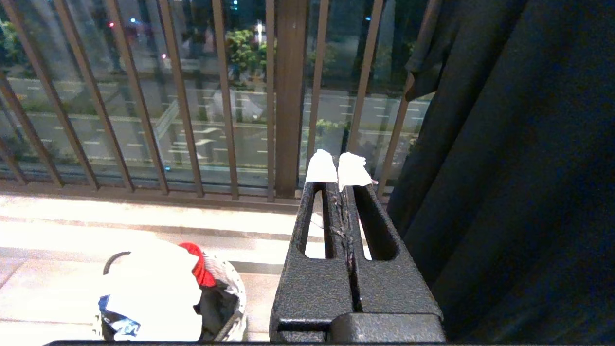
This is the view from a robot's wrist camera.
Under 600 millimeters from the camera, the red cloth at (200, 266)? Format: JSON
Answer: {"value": false}
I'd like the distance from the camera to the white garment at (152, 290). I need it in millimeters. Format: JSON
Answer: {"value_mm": 761}
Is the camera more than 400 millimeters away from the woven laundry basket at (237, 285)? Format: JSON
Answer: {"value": true}
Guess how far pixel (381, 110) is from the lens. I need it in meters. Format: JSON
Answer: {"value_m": 0.933}
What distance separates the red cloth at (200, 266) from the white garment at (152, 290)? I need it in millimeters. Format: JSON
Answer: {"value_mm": 134}
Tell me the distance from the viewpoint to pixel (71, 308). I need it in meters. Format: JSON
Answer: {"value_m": 1.165}
